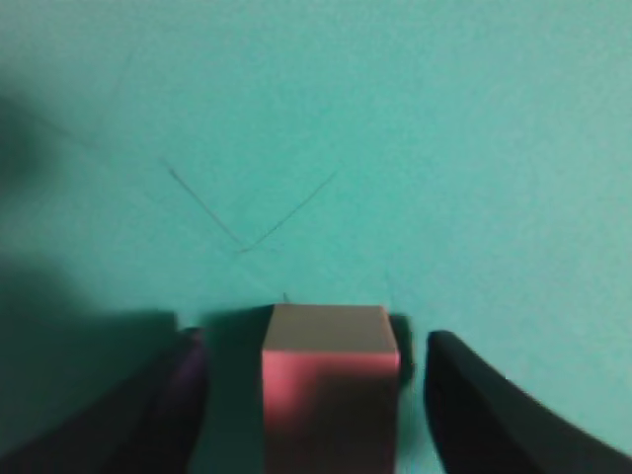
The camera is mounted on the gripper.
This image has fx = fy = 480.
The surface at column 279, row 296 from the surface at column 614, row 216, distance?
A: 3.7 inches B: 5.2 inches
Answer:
A
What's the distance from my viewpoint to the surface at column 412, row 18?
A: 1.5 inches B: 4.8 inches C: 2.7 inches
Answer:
B
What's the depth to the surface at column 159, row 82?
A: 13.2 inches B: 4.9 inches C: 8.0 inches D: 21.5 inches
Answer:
B
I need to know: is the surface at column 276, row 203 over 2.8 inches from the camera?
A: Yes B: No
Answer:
A
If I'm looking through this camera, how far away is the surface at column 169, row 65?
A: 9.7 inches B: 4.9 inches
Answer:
B
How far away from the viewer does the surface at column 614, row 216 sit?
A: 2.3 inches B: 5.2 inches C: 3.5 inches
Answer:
B
